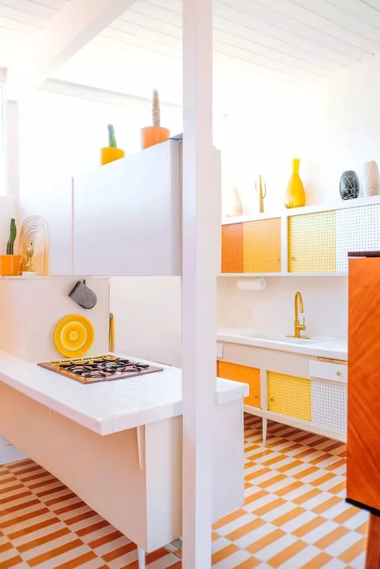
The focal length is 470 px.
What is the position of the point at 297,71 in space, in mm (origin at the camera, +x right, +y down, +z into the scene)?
(808, -1603, 3535)

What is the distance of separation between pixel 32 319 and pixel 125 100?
2.03 metres

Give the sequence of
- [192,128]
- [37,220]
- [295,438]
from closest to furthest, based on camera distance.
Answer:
[192,128] < [37,220] < [295,438]

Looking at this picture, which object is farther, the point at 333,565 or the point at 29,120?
the point at 29,120

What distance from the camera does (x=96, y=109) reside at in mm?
3664

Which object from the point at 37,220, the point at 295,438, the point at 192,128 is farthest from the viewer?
the point at 295,438

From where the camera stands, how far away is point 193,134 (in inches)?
68.0

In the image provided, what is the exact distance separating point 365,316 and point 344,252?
201 centimetres

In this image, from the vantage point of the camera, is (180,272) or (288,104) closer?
(180,272)

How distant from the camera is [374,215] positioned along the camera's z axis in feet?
9.82

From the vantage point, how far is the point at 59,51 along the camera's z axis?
2.67m

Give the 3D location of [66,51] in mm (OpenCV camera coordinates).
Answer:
(-697, -1321, 2654)

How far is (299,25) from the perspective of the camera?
2828 mm

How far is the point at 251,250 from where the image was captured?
389 cm

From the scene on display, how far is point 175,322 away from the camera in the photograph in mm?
3947

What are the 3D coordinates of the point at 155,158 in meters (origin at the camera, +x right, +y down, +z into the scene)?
(-0.14, -0.52, 1.93)

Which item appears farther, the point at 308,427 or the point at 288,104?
the point at 288,104

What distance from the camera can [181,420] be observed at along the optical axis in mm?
1916

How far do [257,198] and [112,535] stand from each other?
2947mm

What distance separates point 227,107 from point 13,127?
1.96m

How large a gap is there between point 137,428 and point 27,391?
669mm

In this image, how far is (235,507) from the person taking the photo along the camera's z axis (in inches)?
81.2

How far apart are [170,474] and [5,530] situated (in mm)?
1066
